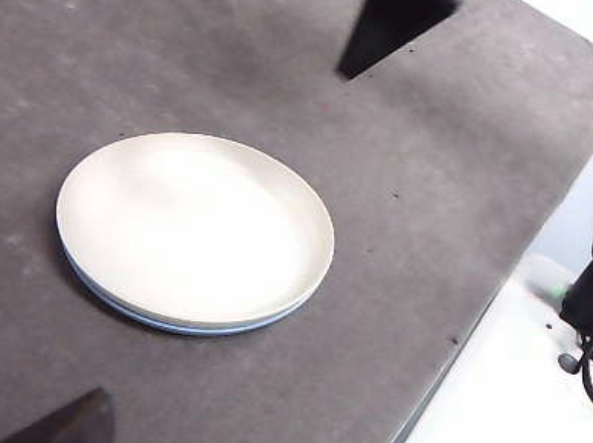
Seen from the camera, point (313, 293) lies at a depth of 54.9 centimetres.
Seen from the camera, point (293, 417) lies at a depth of 47.2 centimetres.
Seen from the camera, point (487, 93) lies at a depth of 80.8 centimetres.
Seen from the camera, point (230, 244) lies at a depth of 55.2 centimetres.
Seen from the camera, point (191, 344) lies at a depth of 49.3 centimetres.
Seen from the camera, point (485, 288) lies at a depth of 59.4 centimetres.
